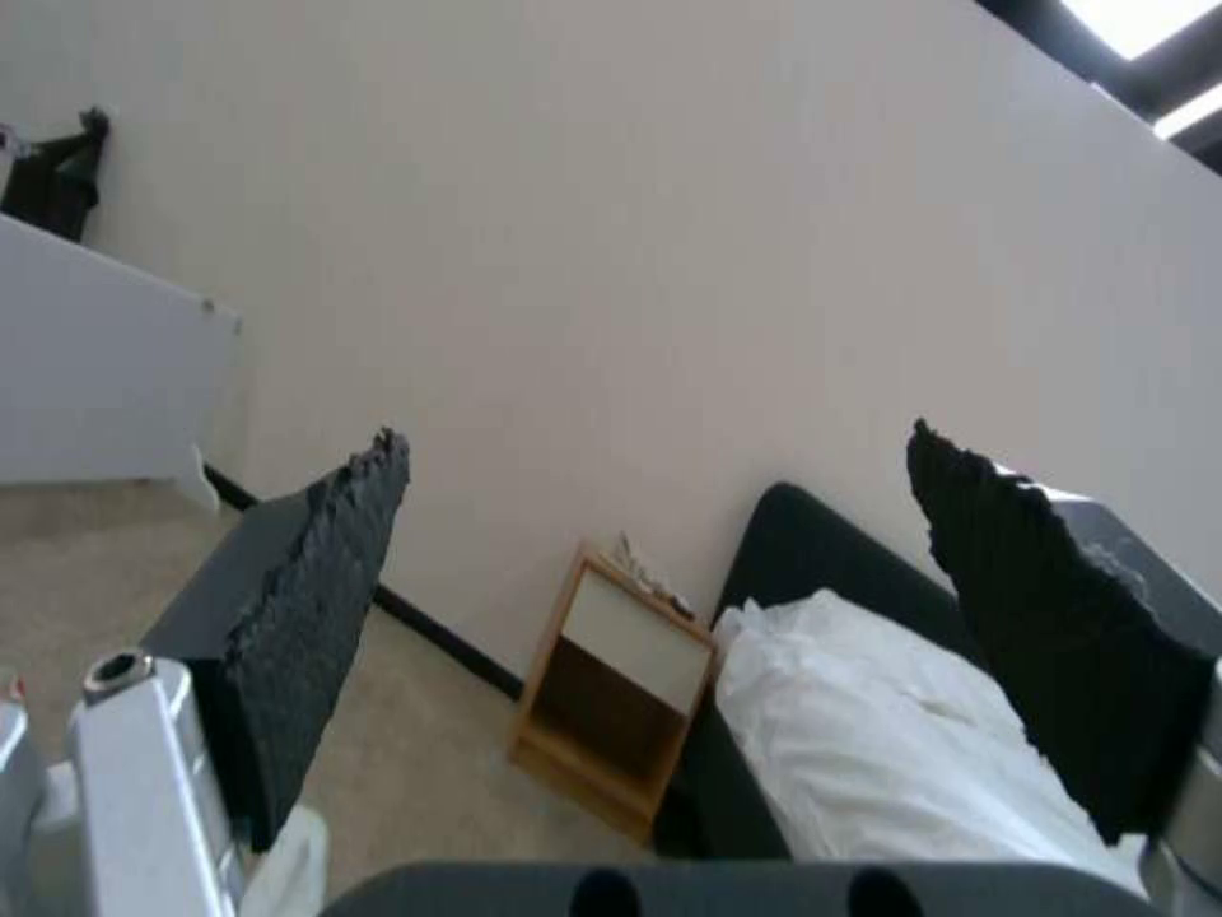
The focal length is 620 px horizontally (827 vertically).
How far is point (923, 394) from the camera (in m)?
1.923
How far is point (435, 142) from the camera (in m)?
1.890
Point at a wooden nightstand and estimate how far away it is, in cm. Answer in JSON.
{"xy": [621, 670], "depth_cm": 157.2}
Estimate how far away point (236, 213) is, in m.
1.885
